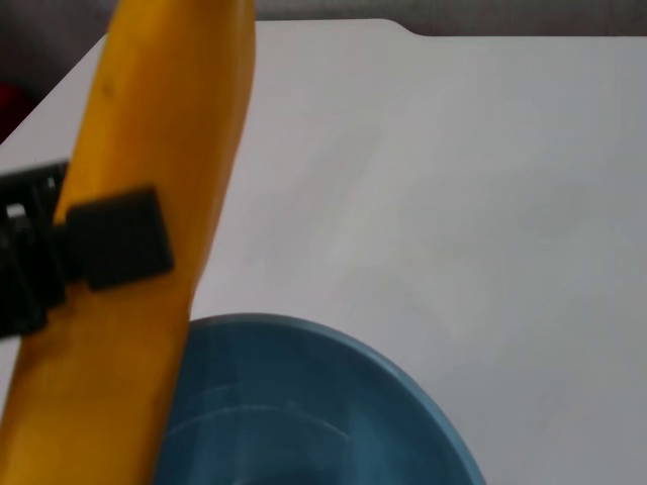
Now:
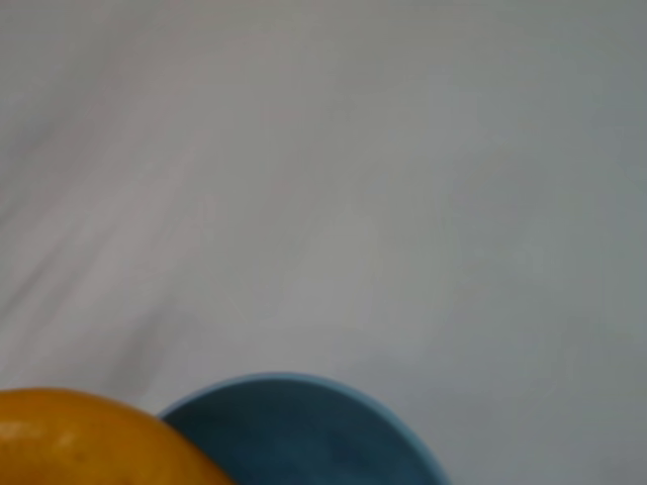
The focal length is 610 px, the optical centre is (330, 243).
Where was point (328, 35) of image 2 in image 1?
[428, 89]
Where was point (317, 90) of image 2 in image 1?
[423, 146]
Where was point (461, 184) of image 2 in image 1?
[592, 247]
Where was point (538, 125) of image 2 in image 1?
out of view
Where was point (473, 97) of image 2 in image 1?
[594, 151]
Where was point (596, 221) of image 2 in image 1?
out of view
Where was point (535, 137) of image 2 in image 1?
out of view
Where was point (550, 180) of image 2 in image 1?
out of view
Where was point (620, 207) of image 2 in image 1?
out of view
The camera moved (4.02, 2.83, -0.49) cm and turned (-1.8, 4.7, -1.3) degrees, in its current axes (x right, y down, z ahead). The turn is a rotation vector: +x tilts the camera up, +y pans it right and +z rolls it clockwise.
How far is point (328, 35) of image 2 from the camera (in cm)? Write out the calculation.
In image 1: (428, 89)
Lens distortion: small
With the camera's turn undone = (428, 89) rotated by (1.8, -4.7, 1.3) degrees = (381, 72)
Shift in x = 381 − 328 = 53 px
Pixels from centre = 381 − 330 = 51 px
Depth = (focal length × move right − pixels from centre × move ahead) / shift = (610 × 4.02 − 51 × (-0.49)) / 53 = (2452.2 − (-24.99)) / 53 = 2477.19 / 53 = 46.7 cm
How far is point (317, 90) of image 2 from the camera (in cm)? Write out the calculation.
In image 1: (423, 146)
Lens distortion: small
With the camera's turn undone = (423, 146) rotated by (1.8, -4.7, 1.3) degrees = (375, 129)
Shift in x = 375 − 317 = 58 px
Pixels from centre = 375 − 330 = 45 px
Depth = (focal length × move right − pixels from centre × move ahead) / shift = (610 × 4.02 − 45 × (-0.49)) / 58 = (2452.2 − (-22.05)) / 58 = 2474.25 / 58 = 42.7 cm
